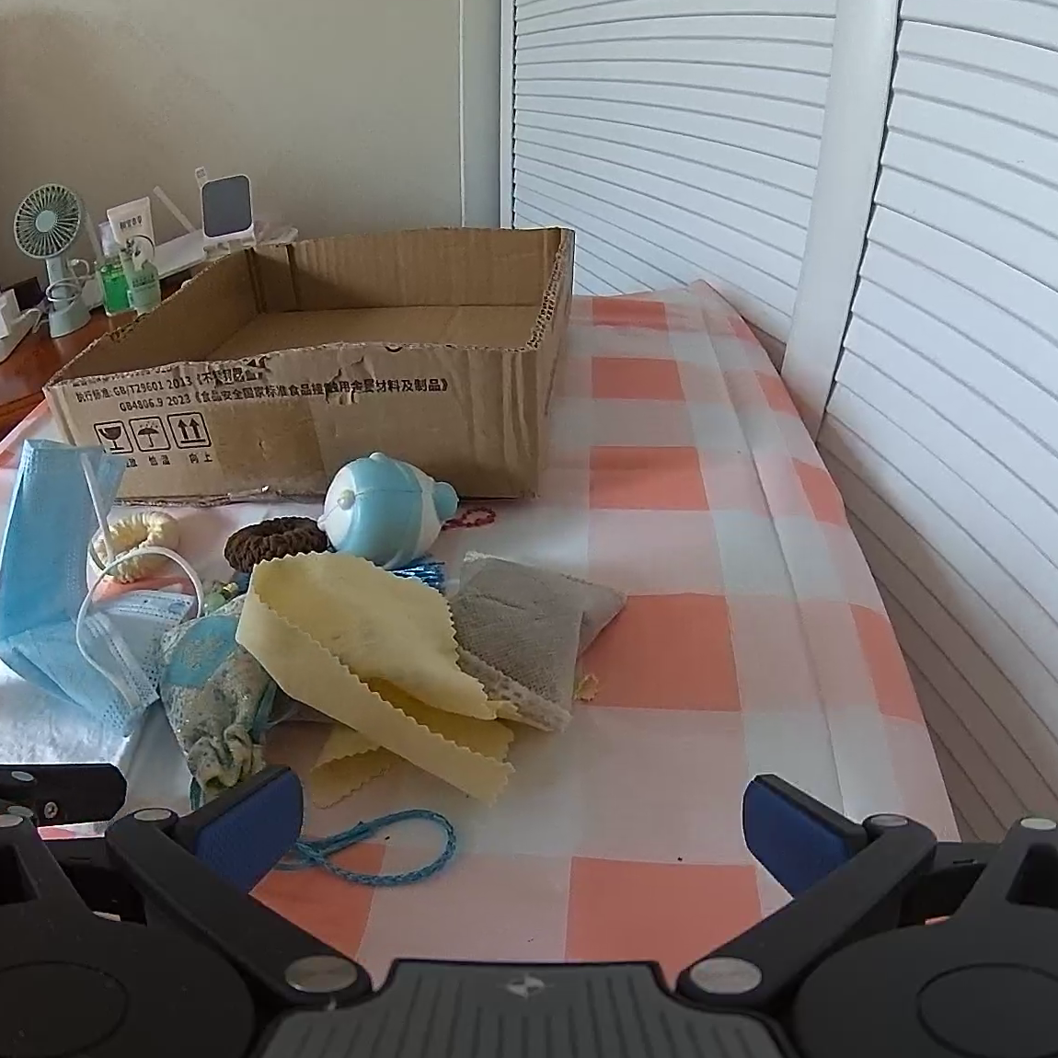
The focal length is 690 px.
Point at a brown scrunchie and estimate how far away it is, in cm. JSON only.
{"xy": [280, 536], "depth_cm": 25.2}
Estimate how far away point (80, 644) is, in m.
0.20
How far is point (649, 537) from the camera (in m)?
0.29
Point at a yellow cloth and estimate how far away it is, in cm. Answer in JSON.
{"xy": [362, 644], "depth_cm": 18.7}
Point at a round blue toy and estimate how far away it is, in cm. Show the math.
Pixel: (387, 511)
Edge pixels: (328, 488), (438, 534)
Size in pixels = √((438 − 328)² + (534 − 488)²) = 119 px
True size ≈ 4.7 cm
Distance = focal length × true size ÷ size in pixels = 690 × 4.7 ÷ 119 = 27.3 cm
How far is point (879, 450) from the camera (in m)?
0.38
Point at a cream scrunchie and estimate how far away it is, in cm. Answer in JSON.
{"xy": [152, 528], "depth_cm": 29.1}
